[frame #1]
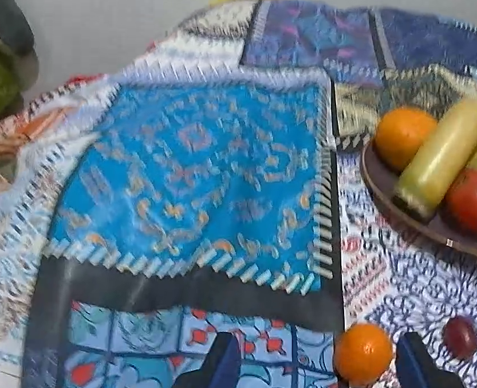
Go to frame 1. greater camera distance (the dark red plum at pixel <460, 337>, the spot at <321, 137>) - The spot at <321, 137>
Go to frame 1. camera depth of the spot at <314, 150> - 0.31 metres
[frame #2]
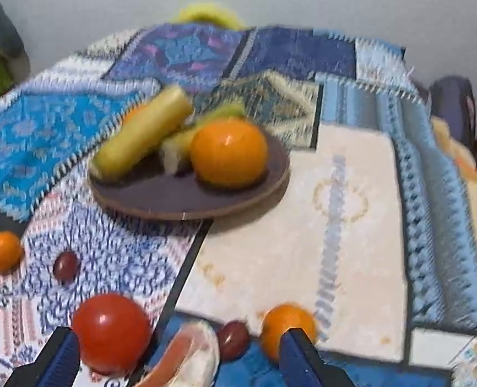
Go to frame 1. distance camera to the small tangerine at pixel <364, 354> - 0.16 metres
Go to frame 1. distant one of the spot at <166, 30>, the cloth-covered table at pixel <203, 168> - The spot at <166, 30>
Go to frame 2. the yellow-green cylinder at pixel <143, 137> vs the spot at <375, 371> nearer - The spot at <375, 371>
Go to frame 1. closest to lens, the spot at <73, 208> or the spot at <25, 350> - The spot at <25, 350>
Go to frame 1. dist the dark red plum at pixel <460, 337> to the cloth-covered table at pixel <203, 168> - 0.22 metres
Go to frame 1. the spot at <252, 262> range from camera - 0.23 metres
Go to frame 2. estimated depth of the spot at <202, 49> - 0.60 metres
